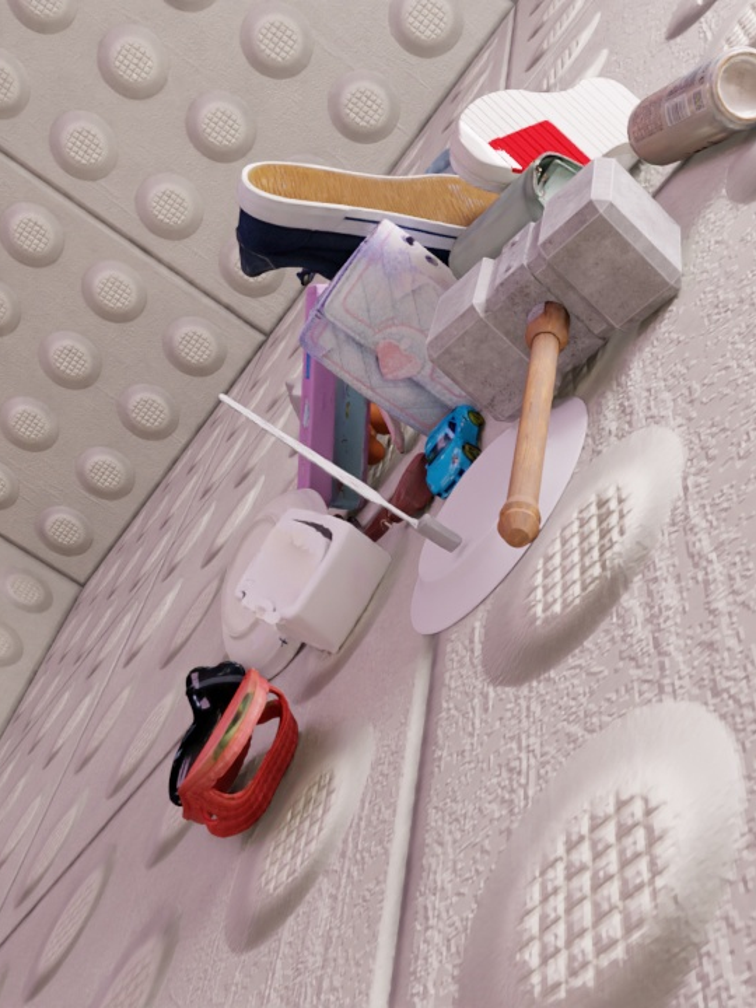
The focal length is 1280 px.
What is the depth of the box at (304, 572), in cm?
102.3
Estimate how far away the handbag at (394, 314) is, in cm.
105.4
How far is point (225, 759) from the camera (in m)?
0.896
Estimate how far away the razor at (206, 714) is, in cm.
109.5
